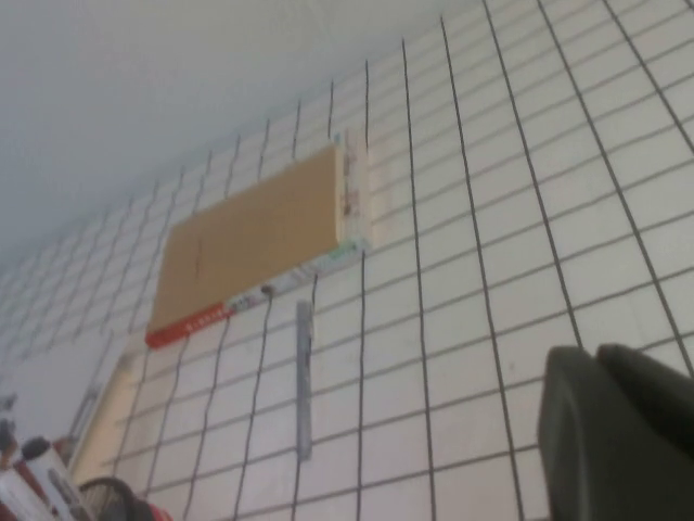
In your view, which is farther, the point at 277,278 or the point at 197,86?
the point at 197,86

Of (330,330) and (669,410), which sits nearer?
(669,410)

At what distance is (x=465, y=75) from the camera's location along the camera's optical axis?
1.993 feet

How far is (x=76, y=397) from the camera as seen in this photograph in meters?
0.574

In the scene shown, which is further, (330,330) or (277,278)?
(277,278)

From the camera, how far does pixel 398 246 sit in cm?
50.9

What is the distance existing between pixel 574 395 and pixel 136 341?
1.999 ft

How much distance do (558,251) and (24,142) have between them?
72.7cm

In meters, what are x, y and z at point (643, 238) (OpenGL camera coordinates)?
(0.177, 0.017, -0.383)

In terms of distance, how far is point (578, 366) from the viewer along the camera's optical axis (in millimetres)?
103

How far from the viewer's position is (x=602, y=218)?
409 millimetres

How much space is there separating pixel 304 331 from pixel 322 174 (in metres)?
0.167

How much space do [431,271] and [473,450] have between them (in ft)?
0.477

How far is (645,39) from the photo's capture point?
491 millimetres

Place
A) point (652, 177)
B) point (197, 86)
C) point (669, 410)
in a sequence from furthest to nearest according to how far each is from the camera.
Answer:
point (197, 86), point (652, 177), point (669, 410)

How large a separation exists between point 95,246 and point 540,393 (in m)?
0.684

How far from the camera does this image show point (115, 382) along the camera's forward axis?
62.9 cm

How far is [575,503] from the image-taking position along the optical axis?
0.316 ft

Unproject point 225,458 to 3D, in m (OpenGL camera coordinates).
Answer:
(-0.081, -0.138, -0.474)

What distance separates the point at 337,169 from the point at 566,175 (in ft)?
0.701

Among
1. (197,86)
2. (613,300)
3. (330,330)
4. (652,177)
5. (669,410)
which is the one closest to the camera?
(669,410)

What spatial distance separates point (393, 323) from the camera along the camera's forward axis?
1.510 feet

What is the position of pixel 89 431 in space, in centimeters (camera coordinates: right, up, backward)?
(-21.7, -14.4, -57.8)
